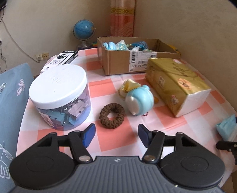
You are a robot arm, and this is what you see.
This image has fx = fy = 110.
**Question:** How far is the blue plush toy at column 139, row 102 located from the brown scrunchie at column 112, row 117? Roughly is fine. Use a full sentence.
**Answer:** A string stretched from the blue plush toy at column 139, row 102 to the brown scrunchie at column 112, row 117 would measure 6 cm.

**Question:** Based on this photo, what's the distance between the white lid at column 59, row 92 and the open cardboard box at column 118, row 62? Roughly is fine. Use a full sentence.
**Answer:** The actual distance between the white lid at column 59, row 92 and the open cardboard box at column 118, row 62 is close to 16 cm.

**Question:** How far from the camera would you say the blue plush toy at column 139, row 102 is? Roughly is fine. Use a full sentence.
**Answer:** Relative to the camera, the blue plush toy at column 139, row 102 sits at a depth of 16 cm.

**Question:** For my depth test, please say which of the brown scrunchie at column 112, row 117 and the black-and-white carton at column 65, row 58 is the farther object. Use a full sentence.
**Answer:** Ranking the brown scrunchie at column 112, row 117 and the black-and-white carton at column 65, row 58 by depth, the farther comes out as the black-and-white carton.

